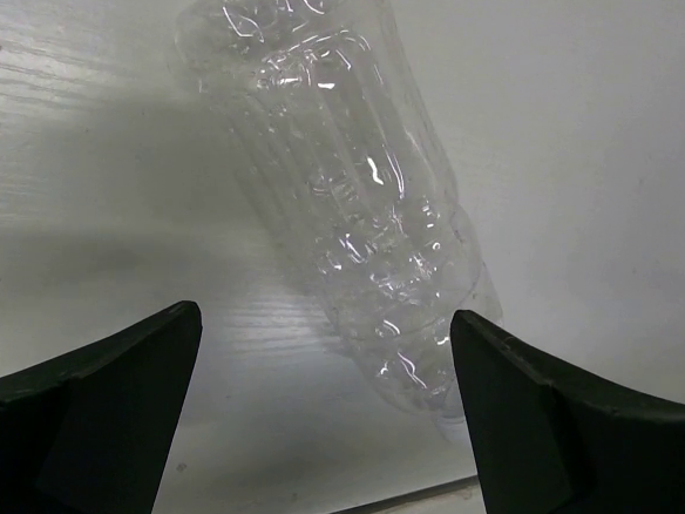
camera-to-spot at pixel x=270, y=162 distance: 18 centimetres
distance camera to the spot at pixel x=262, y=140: 18 centimetres
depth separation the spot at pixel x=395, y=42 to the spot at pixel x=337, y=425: 3 centimetres
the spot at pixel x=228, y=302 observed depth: 19 centimetres
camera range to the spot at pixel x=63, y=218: 15 centimetres
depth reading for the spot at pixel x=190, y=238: 17 centimetres
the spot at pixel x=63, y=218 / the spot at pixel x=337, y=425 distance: 15 centimetres
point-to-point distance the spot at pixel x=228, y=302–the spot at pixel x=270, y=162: 6 centimetres
